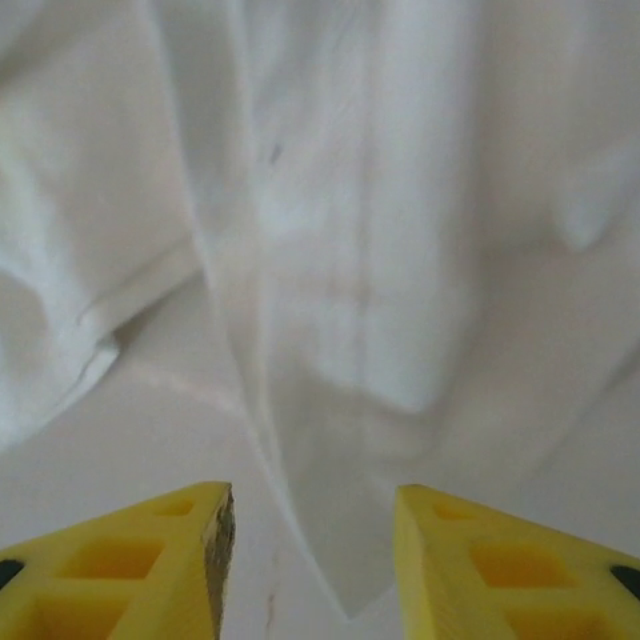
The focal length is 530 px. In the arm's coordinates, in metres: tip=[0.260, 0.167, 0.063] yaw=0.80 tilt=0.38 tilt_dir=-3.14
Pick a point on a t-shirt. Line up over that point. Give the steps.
T-shirt: at (350, 334)
Where the gripper would land: (363, 411)
Offset right in the image ≈ -0.004 m
Offset up in the image ≈ 0.021 m
Image right, in the arm's axes = (cos(yaw), sin(yaw)) = (cos(0.80), sin(0.80)) = (0.697, 0.717)
Image up, in the arm's axes = (-sin(yaw), cos(yaw)) = (-0.717, 0.697)
Move = offset right × image right + offset up × image up = -0.004 × (0.697, 0.717) + 0.021 × (-0.717, 0.697) = (-0.018, 0.012) m
New position = tip + move = (0.260, 0.167) + (-0.018, 0.012) = (0.242, 0.179) m
Distance to move = √((-0.018)² + 0.012²) = 0.022 m
Lined up already (within 0.02 m)? 0.022 ≥ 0.02, so no
